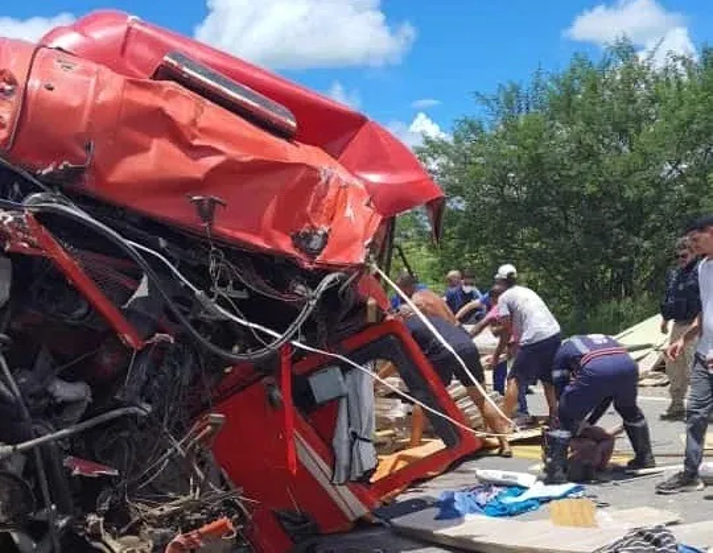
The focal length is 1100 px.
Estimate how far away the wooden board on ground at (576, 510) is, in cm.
612.5
